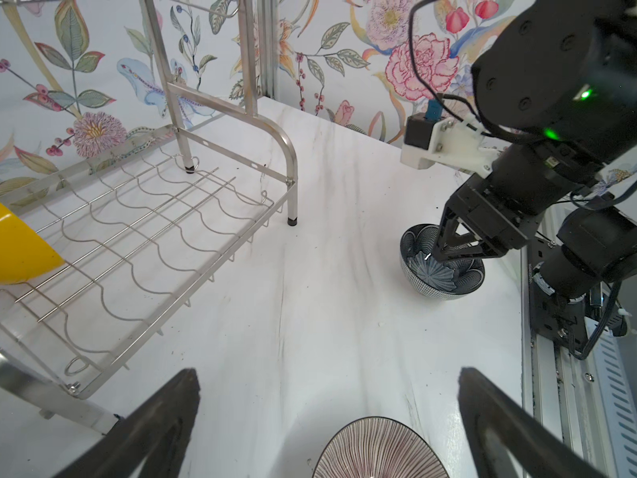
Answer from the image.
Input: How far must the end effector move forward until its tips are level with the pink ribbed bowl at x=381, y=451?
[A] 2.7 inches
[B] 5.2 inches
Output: A
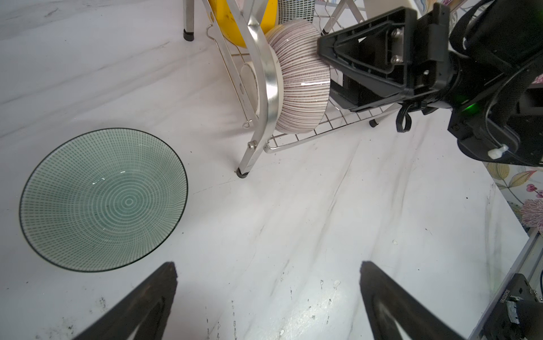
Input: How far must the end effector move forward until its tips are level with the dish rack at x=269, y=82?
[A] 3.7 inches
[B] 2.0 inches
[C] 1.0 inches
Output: A
